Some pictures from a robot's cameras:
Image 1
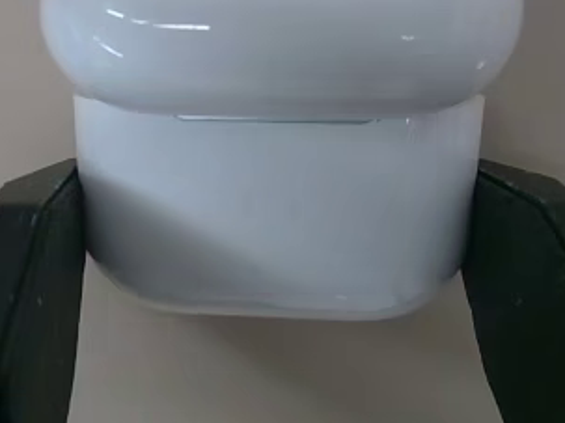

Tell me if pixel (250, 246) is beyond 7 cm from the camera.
Yes
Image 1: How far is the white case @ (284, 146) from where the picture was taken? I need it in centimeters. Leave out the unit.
8.1
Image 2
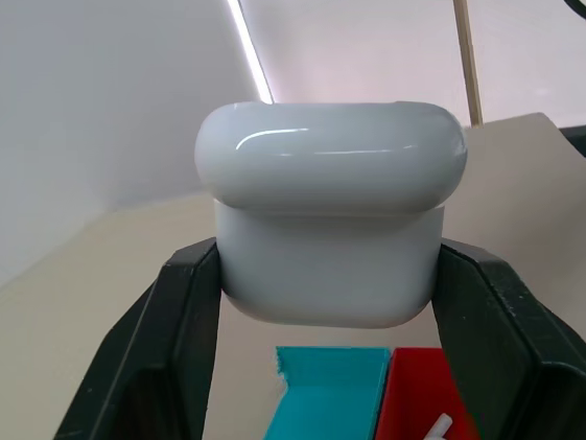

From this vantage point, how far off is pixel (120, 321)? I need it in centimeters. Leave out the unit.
6.6
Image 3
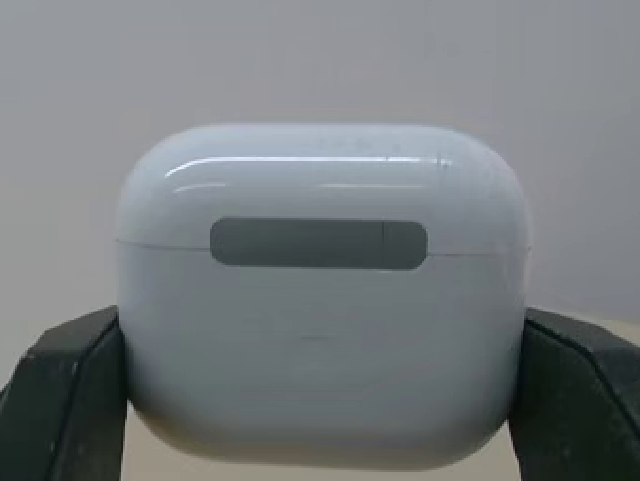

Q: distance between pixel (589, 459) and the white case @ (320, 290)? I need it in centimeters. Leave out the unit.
3.3
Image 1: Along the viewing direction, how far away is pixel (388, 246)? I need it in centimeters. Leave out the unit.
8.6
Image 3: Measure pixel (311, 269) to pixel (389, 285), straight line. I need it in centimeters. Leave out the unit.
0.9
